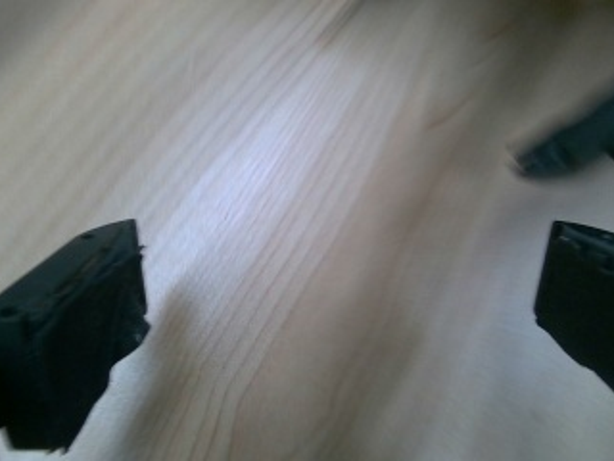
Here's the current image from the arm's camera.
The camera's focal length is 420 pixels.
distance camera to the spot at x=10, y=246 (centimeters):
11.5
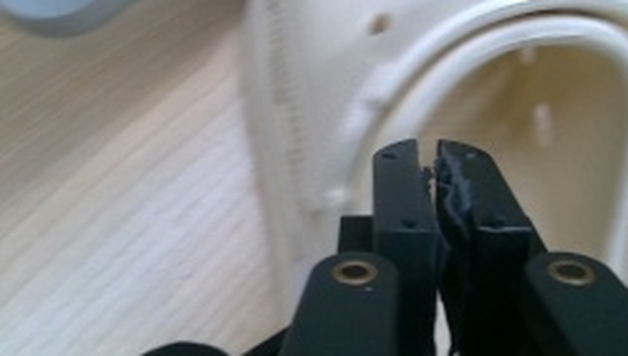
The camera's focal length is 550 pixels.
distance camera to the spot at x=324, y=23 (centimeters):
16.0
